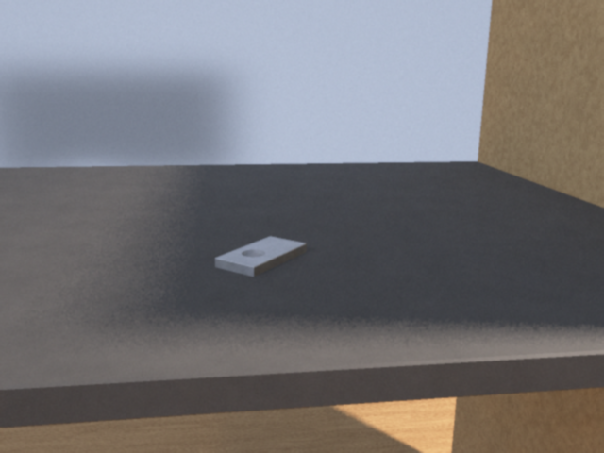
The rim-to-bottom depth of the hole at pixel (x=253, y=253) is 0.4 cm.
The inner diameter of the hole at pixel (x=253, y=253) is 2.4 cm.
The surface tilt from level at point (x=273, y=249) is 0 degrees.
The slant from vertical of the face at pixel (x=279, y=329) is 90 degrees.
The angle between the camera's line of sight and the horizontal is 15 degrees.
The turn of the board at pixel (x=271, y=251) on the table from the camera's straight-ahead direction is 33 degrees.
